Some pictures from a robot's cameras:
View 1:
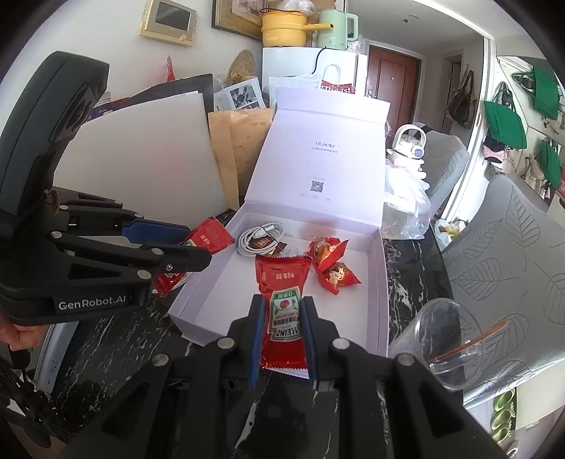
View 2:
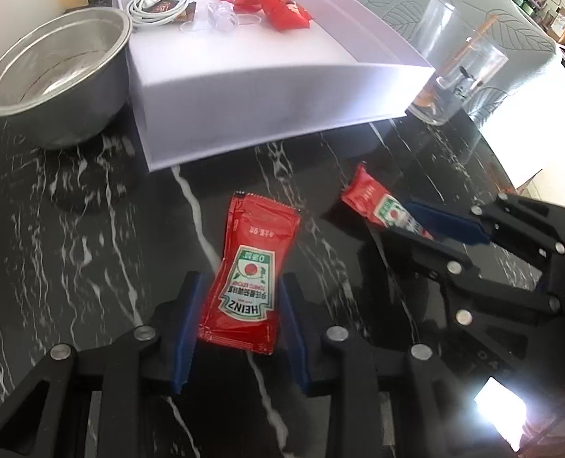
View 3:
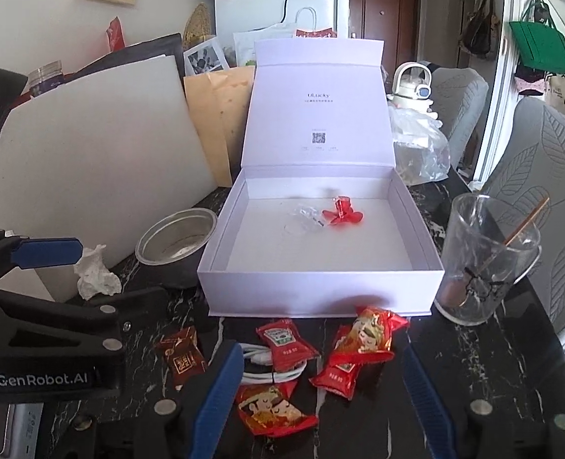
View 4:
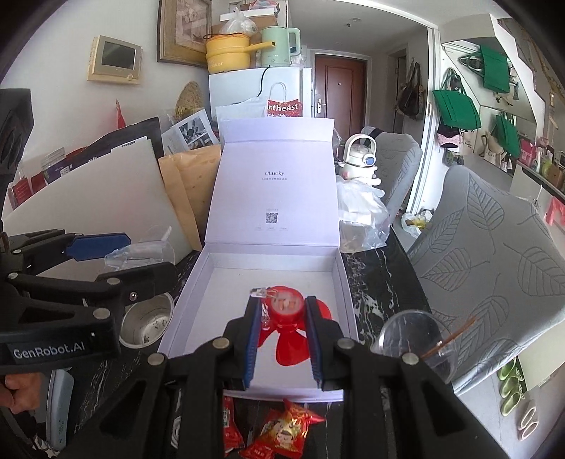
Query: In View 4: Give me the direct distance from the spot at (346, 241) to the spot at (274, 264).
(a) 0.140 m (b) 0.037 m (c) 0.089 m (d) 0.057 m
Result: (a)
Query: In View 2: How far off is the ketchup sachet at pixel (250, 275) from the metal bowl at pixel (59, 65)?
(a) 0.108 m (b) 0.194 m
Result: (b)
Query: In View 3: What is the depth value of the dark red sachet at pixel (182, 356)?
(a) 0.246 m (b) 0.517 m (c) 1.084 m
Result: (a)
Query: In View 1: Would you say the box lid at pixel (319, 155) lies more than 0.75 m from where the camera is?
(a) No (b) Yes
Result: (a)
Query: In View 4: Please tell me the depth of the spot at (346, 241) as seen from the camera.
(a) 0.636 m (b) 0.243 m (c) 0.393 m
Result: (c)
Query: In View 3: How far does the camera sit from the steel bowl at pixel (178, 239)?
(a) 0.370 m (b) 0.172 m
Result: (a)
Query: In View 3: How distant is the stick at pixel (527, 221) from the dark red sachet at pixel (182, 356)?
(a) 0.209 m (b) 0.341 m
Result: (b)
